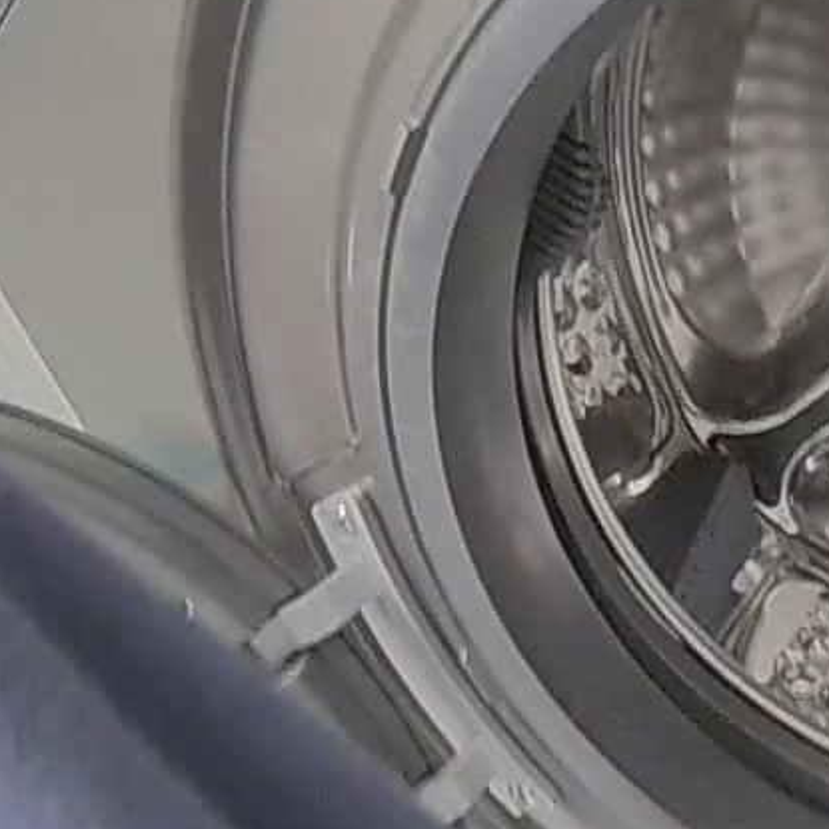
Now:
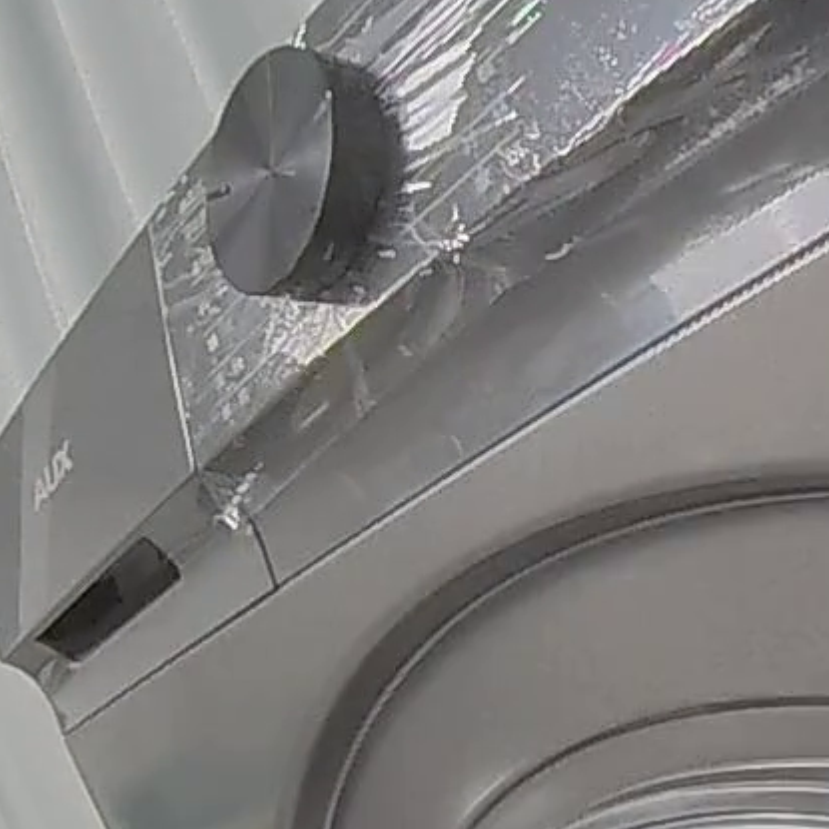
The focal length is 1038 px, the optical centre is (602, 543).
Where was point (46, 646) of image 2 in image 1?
out of view
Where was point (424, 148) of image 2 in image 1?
out of view
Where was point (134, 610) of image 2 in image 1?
out of view
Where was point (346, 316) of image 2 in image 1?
out of view
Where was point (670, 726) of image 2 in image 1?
out of view
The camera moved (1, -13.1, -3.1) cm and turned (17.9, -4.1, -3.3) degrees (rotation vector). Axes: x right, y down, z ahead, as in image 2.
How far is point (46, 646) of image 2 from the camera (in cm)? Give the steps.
Match in image 1: out of view, so can't triangulate
Depth: about 39.0 cm
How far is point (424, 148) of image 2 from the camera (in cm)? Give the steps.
Match in image 1: out of view, so can't triangulate
Depth: about 21.3 cm
